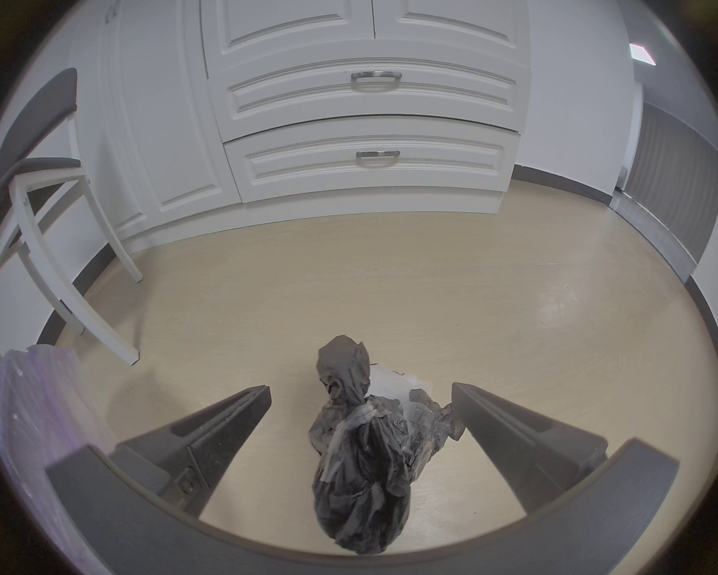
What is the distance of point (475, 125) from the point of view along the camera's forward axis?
14.29 inches

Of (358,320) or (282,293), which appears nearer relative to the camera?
(358,320)

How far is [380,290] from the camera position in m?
0.347

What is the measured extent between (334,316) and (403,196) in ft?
1.339

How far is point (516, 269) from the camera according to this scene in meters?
0.363

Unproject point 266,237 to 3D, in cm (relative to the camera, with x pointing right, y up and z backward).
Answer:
(-25.9, 14.0, -51.7)

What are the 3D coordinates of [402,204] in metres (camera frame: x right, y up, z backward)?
(0.128, 0.241, -0.545)

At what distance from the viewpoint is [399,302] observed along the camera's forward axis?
12.68 inches

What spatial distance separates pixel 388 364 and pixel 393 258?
23.0 cm

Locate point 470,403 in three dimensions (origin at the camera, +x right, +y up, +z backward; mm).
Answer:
(49, -51, -73)

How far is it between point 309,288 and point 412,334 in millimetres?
200

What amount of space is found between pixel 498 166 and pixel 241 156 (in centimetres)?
70.0

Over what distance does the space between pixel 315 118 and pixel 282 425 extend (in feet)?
1.902

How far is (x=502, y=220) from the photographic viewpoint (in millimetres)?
529

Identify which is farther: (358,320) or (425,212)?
(425,212)

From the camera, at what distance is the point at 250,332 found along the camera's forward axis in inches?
11.65

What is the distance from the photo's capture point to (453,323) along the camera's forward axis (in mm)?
285

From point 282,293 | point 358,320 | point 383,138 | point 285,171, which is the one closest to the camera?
point 358,320

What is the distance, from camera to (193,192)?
0.469 m

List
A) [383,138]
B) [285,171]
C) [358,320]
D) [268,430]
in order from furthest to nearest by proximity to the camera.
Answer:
[285,171] → [383,138] → [358,320] → [268,430]

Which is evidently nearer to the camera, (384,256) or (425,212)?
(384,256)

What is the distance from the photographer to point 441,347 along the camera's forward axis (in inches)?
10.17

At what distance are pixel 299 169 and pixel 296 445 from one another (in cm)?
56.9
